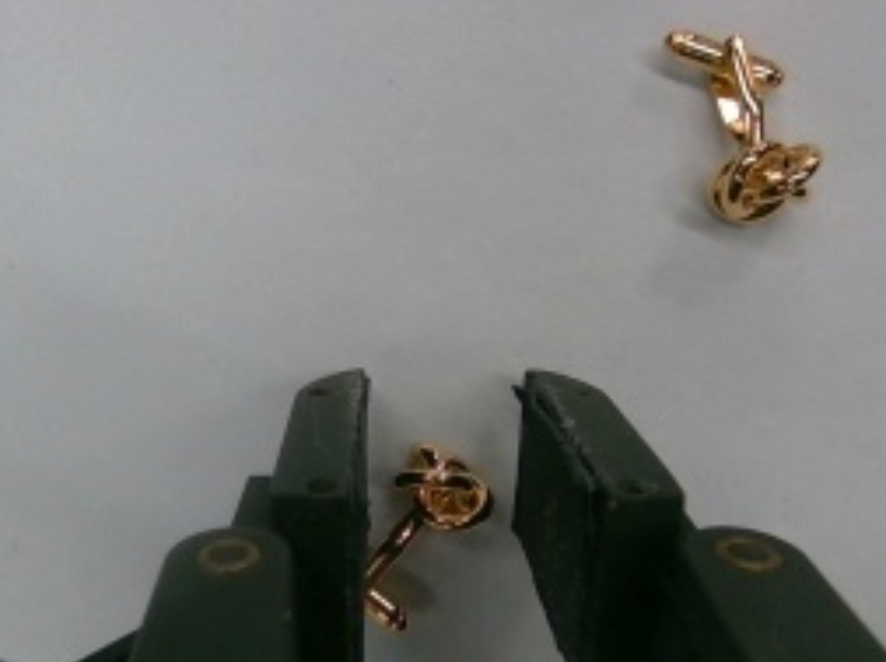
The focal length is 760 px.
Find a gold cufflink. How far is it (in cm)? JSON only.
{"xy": [765, 176], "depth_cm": 10.2}
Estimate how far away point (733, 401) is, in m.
0.109
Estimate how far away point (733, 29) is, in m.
0.108
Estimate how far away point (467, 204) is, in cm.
11.0
